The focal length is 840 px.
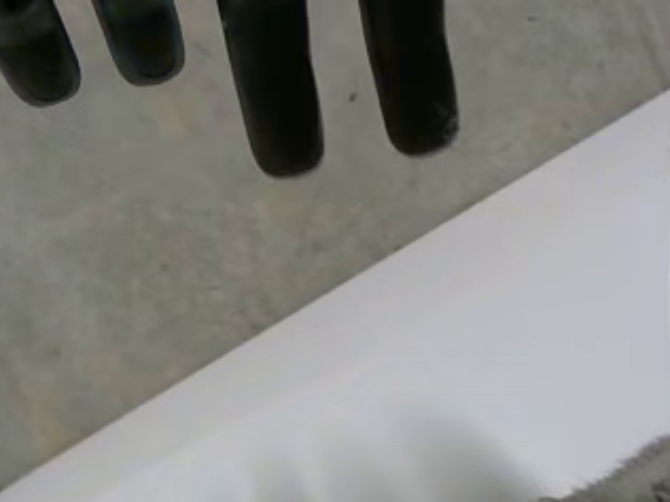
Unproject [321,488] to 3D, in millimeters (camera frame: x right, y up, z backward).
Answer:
(-4, -80, -275)

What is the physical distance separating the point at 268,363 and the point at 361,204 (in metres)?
0.133

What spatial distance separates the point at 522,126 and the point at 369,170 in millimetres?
109

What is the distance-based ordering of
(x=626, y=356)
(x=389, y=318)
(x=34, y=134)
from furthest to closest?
(x=34, y=134)
(x=389, y=318)
(x=626, y=356)

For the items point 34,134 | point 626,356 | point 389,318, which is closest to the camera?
point 626,356

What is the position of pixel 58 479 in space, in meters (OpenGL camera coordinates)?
(-0.156, -0.130, -0.473)

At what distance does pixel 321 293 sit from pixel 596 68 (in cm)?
24.1

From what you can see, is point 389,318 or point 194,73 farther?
point 194,73

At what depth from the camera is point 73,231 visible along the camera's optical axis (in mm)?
518

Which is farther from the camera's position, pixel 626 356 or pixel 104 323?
pixel 104 323

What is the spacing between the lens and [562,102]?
56.1 cm

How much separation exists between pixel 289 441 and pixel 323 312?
0.601ft

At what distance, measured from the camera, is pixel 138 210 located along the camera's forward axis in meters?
0.523

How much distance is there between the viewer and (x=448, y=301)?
0.394m

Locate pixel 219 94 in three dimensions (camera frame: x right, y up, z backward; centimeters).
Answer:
(-6.9, 9.5, -52.2)

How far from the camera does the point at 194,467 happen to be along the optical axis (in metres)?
0.343

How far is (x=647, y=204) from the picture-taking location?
38.5 cm

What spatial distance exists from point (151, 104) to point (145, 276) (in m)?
0.105

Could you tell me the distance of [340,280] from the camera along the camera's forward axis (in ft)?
1.807

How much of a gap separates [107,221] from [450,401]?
0.299m

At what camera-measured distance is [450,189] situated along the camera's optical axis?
0.555m

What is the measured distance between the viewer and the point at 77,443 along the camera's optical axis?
52.7 centimetres
